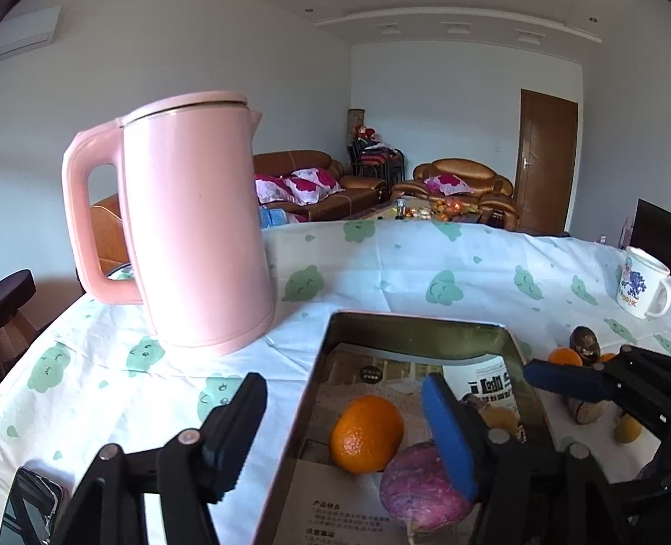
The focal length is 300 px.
The tin tray @ (419,322) is at a depth of 227 millimetres.
The picture puts the tabletop @ (400,272) at a depth of 373 millimetres.
When the pink kettle @ (197,223) and the spot at (303,89) are compared by camera distance, the farther is the spot at (303,89).
The additional distance from the camera to the spot at (319,301), beyond the spot at (387,376), is 113 millimetres.
Looking at the spot at (182,293) and the spot at (462,192), the camera sits closer to the spot at (182,293).
